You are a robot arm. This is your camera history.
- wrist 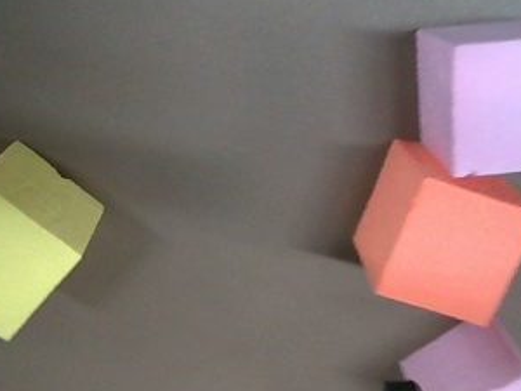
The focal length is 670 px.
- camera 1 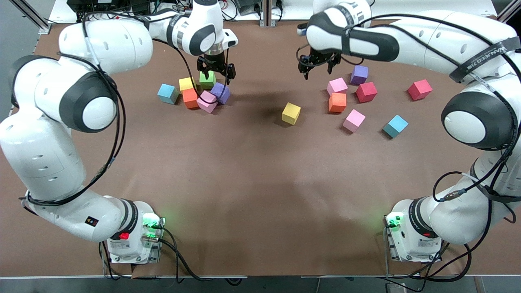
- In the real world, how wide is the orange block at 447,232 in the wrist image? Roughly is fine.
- roughly 3 in
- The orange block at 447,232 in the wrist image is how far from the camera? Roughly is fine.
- I'd say 12 in.
